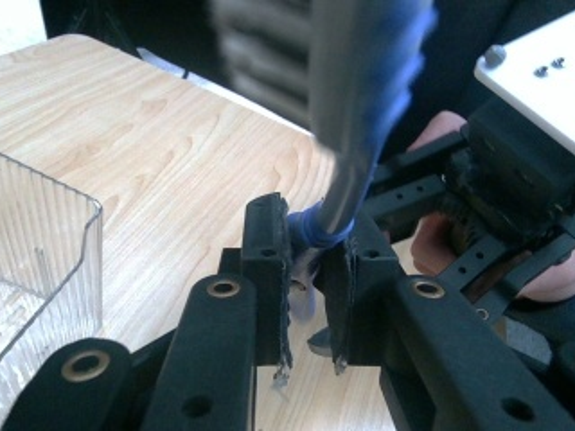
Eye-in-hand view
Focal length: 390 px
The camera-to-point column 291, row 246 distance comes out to ten centimetres.
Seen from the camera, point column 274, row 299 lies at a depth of eight centimetres.
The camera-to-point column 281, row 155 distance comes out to forty-four centimetres.
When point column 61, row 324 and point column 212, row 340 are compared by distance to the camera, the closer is point column 212, row 340.
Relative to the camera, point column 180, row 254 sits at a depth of thirty-one centimetres.
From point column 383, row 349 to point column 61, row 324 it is seventeen centimetres.
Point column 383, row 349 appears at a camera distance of eight centimetres.
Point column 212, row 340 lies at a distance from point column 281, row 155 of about thirty-nine centimetres.
